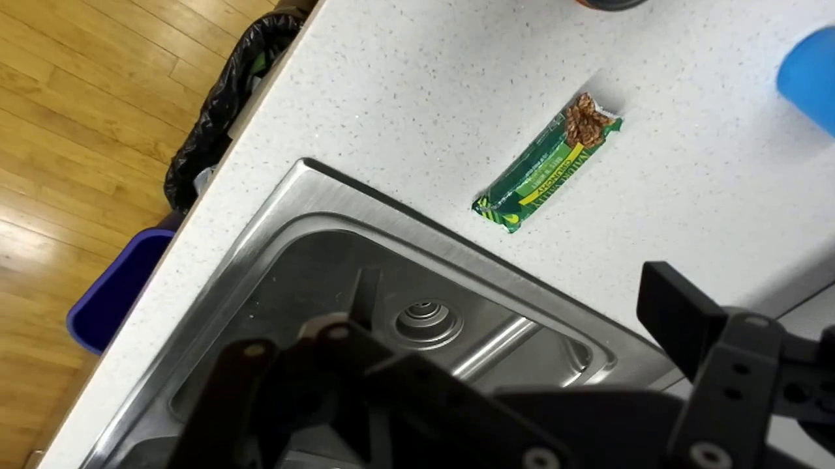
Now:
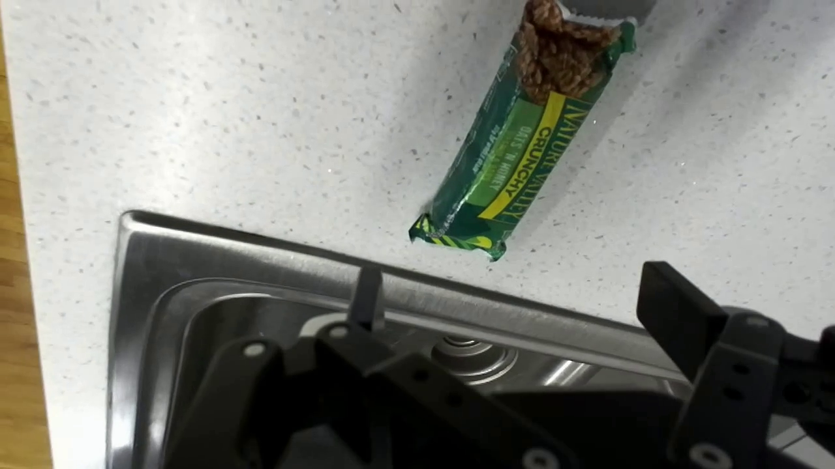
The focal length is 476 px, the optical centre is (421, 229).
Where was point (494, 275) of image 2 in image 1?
[501, 245]
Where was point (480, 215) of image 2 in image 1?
[519, 201]
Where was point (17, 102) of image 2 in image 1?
[282, 78]
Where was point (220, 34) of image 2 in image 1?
[417, 71]
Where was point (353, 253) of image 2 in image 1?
[426, 214]
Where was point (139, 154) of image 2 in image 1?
[334, 124]
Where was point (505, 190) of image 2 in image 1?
[537, 189]
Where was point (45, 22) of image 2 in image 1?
[328, 42]
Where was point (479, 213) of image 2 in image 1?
[519, 200]
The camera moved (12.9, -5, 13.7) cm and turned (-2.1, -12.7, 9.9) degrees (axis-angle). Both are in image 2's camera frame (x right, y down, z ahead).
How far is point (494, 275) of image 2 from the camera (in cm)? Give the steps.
In image 1: (501, 245)
Lens distortion: small
Corrected for the turn = (501, 245) rotated by (2.1, 12.7, -9.9) degrees = (615, 204)
Disparity in x = 615 - 494 = 121 px
Pixels from centre = 615 - 421 = 194 px
Depth = (focal length · move right - pixels from centre · move ahead) / disparity = (476 · 12.9 - 194 · 13.7) / 121 = (6140.4 - 2657.8) / 121 = 3482.6 / 121 = 28.8 cm
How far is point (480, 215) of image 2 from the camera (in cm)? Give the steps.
In image 1: (519, 201)
Lens distortion: small
Corrected for the turn = (519, 201) rotated by (2.1, 12.7, -9.9) degrees = (628, 153)
Disparity in x = 628 - 480 = 148 px
Pixels from centre = 628 - 421 = 207 px
Depth = (focal length · move right - pixels from centre · move ahead) / disparity = (476 · 12.9 - 207 · 13.7) / 148 = (6140.4 - 2835.9) / 148 = 3304.5 / 148 = 22.3 cm
